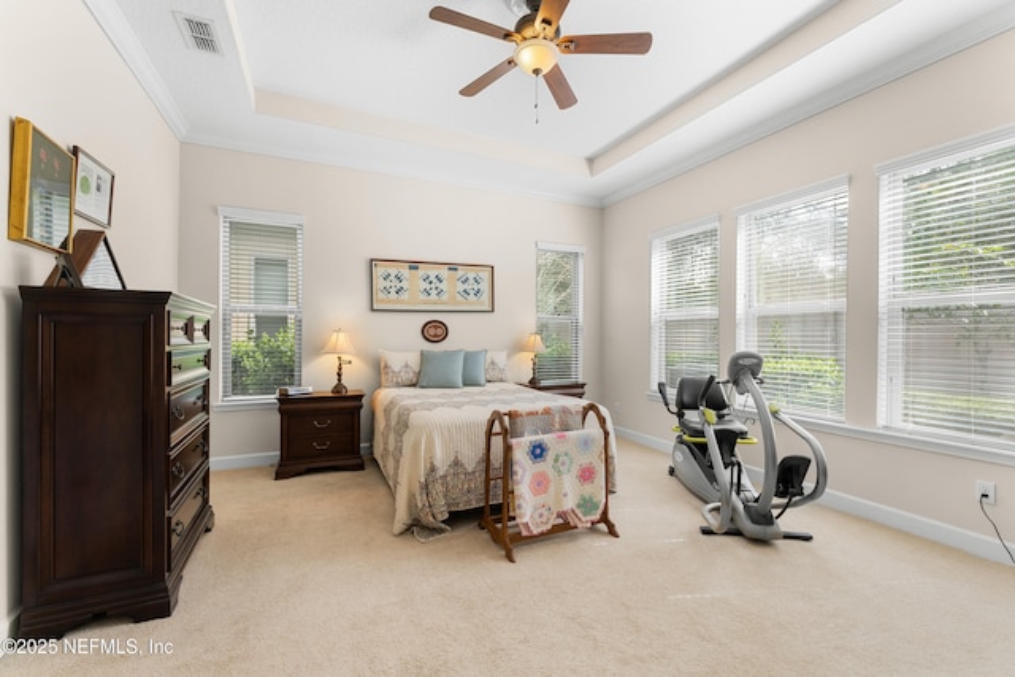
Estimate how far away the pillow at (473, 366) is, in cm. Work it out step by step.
Endpoints: (474, 350), (474, 386)
Real size ~ 38.8 cm
Size in the image = 386 - 350 = 36 px
Focal length ~ 440 px
Depth = focal length * real size / size in the image = 440 * 38.8 / 36 = 474.2 cm
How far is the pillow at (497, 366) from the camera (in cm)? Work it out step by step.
Endpoints: (496, 350), (496, 382)
Real size ~ 35.7 cm
Size in the image = 382 - 350 = 32 px
Depth = focal length * real size / size in the image = 440 * 35.7 / 32 = 490.9 cm
